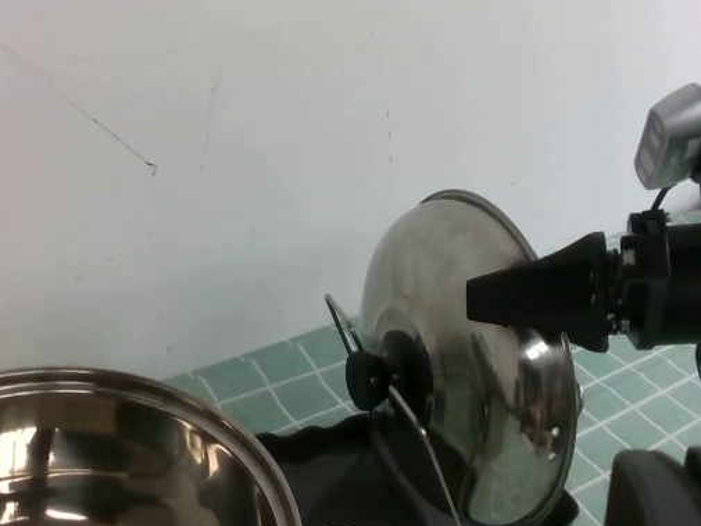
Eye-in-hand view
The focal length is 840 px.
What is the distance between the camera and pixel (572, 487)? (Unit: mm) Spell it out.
Six hundred forty-two millimetres.
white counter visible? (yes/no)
No.
